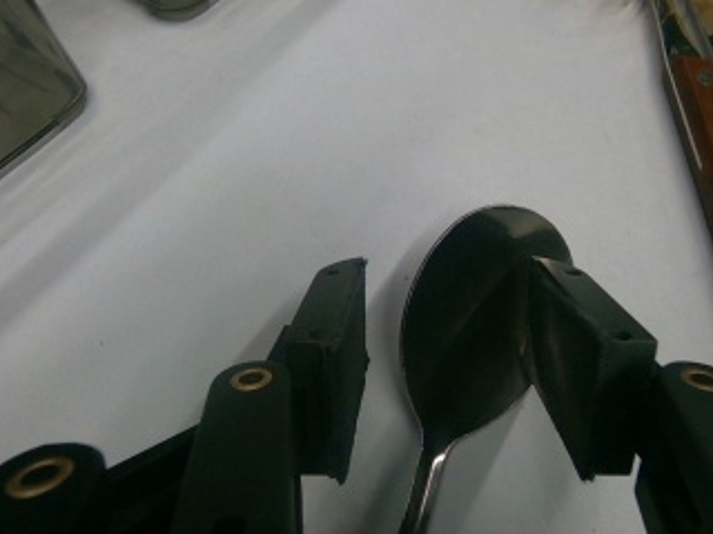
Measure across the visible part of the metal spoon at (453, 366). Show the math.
Physical size ≈ 2.5 cm
Edge pixels: (403, 350), (523, 389)
Size in pixels = √((523 - 403)² + (389 - 350)²) = 126 px
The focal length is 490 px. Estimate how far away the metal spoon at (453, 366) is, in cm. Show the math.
Depth = focal length · physical size / size in pixels = 490 · 2.5 / 126 = 9.7 cm
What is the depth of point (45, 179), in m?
0.119
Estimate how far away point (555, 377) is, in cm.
8.1
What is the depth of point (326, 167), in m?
0.129
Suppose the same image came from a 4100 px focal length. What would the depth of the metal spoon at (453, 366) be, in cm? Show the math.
Depth = focal length · physical size / size in pixels = 4100 · 2.5 / 126 = 81.3 cm
